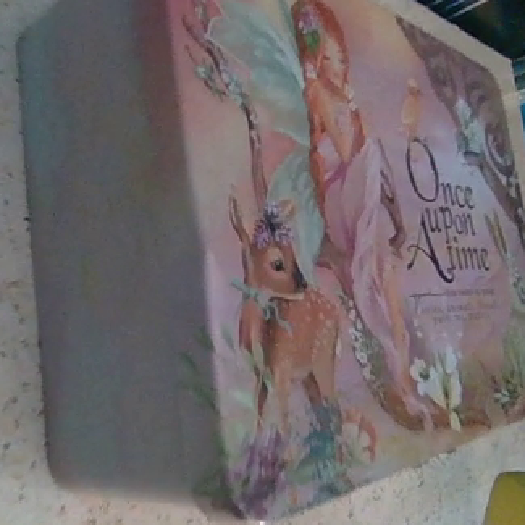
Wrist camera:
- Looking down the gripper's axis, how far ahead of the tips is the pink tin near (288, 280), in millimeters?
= 91
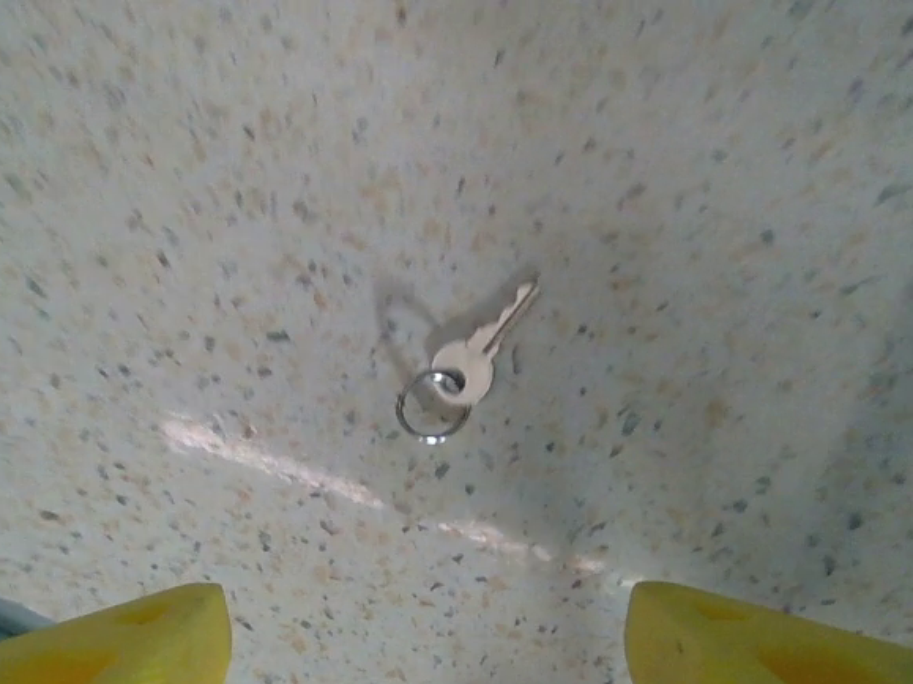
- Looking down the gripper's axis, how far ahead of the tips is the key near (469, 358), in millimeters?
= 53
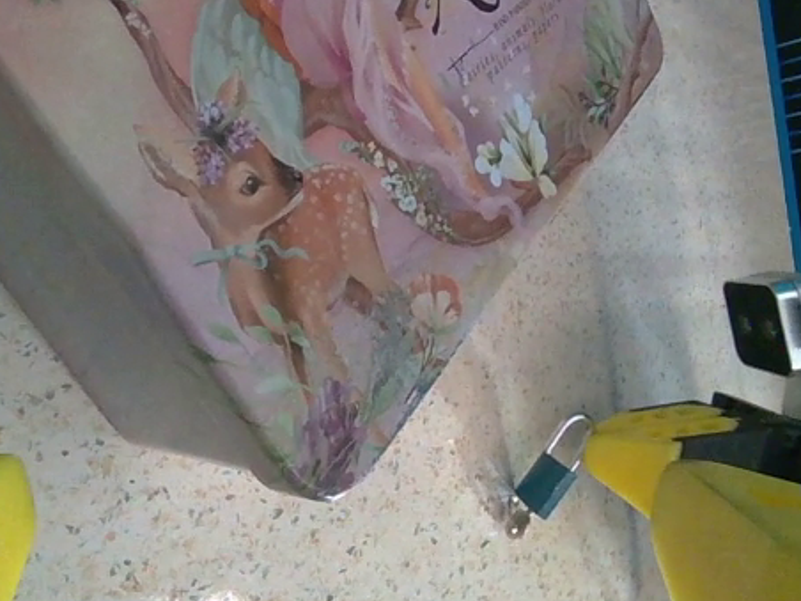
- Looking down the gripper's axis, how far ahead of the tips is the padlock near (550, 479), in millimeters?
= 159
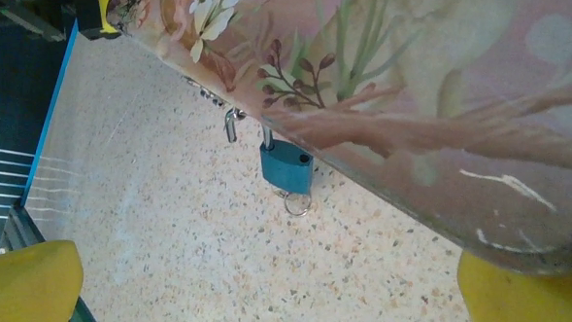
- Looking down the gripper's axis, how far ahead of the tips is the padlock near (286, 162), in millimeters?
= 77
